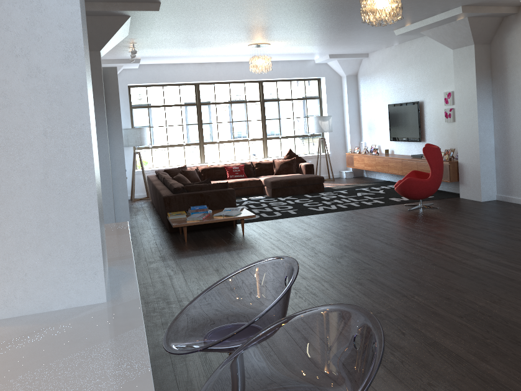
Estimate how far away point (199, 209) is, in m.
7.920
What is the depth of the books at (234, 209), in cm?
804.1
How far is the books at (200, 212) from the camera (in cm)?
793.8
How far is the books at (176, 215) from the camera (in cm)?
777.4
